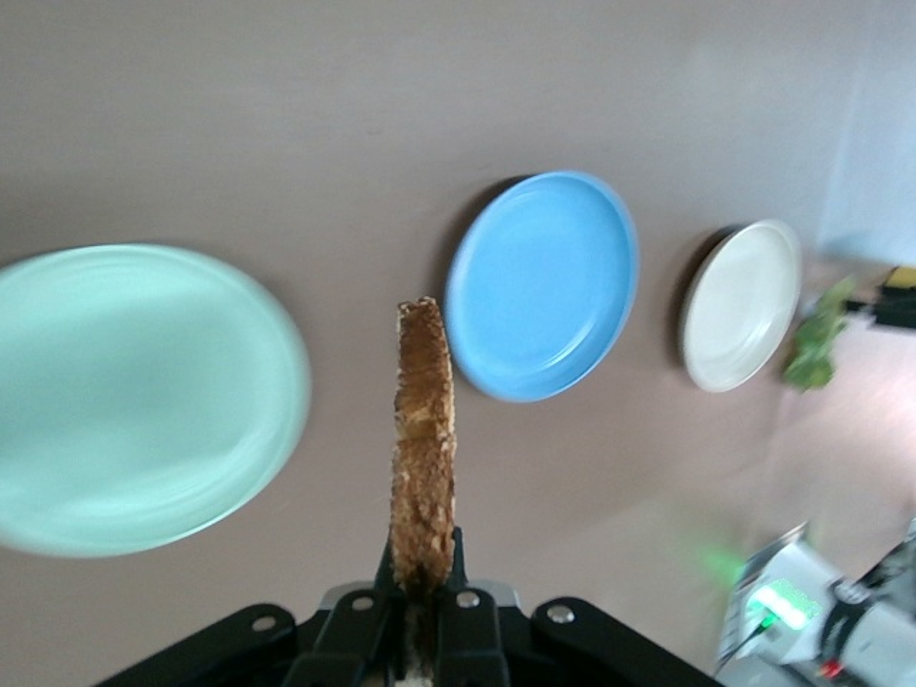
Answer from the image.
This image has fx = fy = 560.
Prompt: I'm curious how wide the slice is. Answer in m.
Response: 0.014 meters.

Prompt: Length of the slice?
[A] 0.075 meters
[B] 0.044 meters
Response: [A]

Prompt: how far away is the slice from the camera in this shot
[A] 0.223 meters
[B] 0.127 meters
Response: [B]

